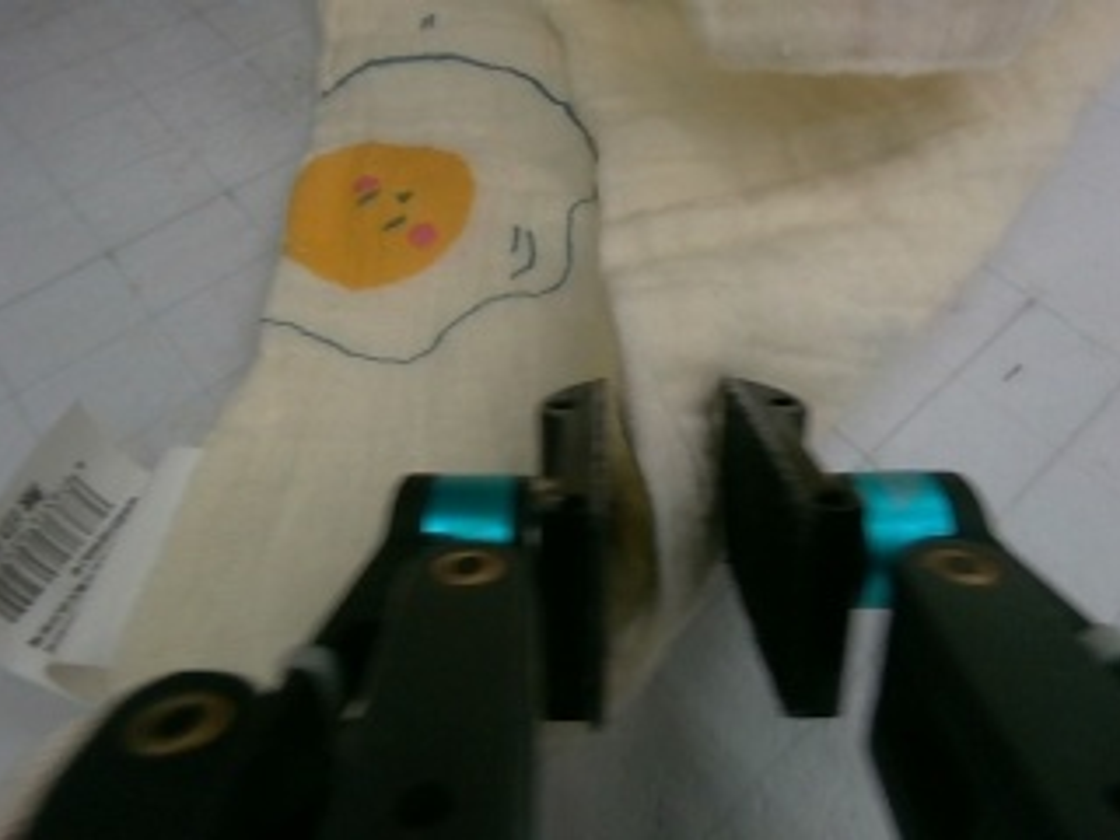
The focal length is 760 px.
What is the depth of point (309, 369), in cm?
12.4
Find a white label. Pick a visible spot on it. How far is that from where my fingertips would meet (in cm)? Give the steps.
Where the fingertips would meet: at (647, 463), depth: about 11.2 cm
White label: at (71, 537), depth: about 10.6 cm
Ahead = object depth - fingertip depth = 10.6 - 11.2 = -0.6 cm
Right of the fingertips: about -8.1 cm
Down from the fingertips: about 1.0 cm
Distance = sqrt(ahead^2 + right^2 + down^2) = sqrt((-0.6)^2 + (-8.1)^2 + 1.0^2) = 8.2 cm
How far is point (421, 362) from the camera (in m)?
0.11
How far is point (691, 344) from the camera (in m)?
0.10
